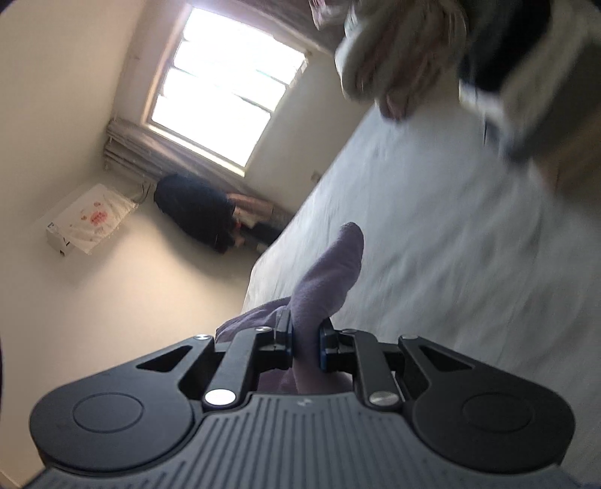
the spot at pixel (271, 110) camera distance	2.47 metres.
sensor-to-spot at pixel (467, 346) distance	0.28 metres.
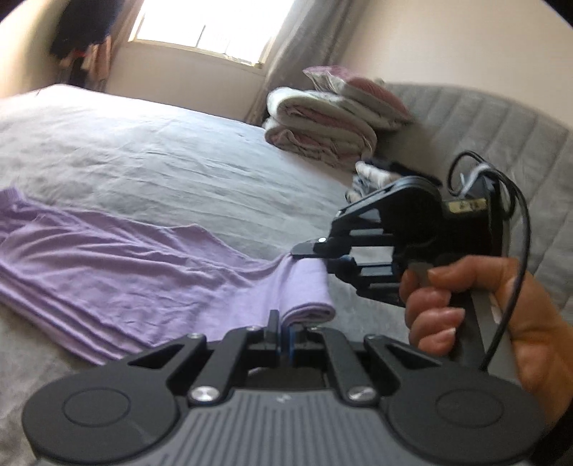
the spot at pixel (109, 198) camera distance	0.33 metres.
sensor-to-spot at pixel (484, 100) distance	0.77 metres.
